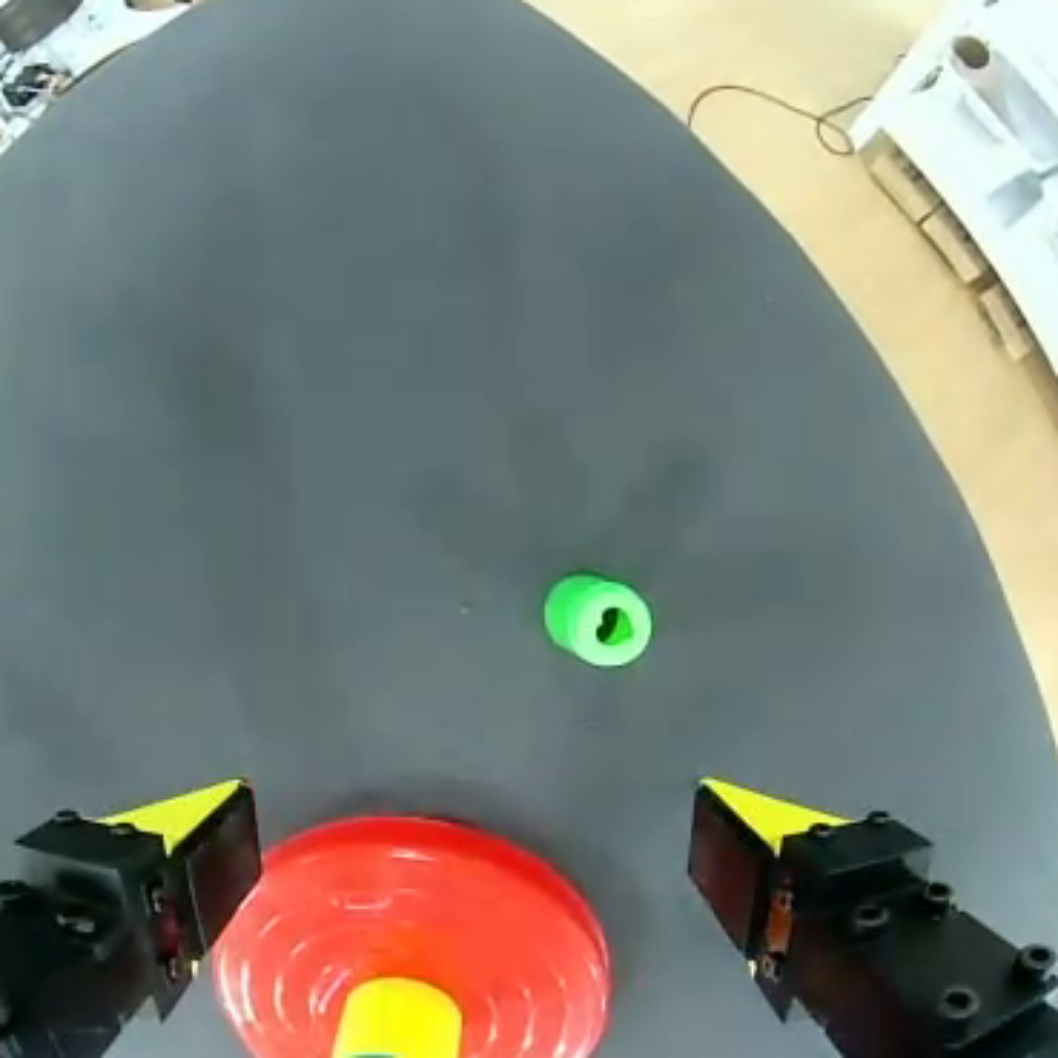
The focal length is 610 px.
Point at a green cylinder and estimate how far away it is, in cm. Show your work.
Pixel: (597, 615)
Edge pixels: (582, 658), (613, 580)
Apparent size = sqrt((613 - 582)^2 + (658 - 580)^2) = 84 px
True size ≈ 2.3 cm
Distance from the camera = focal length * true size / apparent size = 610 * 2.3 / 84 = 16.7 cm
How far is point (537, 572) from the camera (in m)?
0.218
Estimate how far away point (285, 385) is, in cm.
21.6
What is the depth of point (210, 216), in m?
0.214
